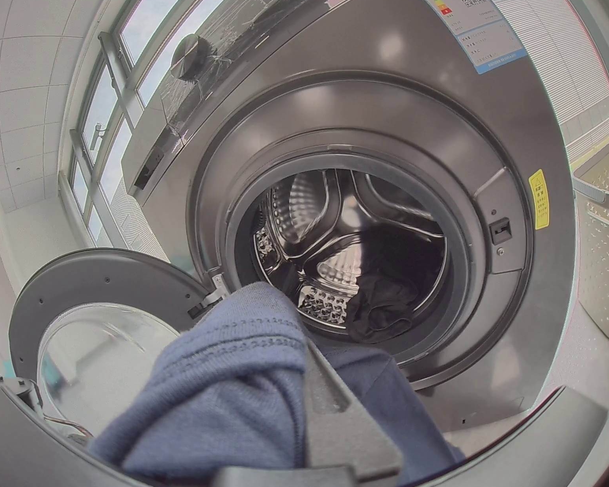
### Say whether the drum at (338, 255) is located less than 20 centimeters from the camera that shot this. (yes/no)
No.

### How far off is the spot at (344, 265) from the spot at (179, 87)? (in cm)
52.8 centimeters.

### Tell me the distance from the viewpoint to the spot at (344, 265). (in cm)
56.2 centimeters.

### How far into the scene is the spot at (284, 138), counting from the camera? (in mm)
190 millimeters.

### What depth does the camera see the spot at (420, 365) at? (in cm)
25.7 centimeters.

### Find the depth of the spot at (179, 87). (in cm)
18.3 centimeters.

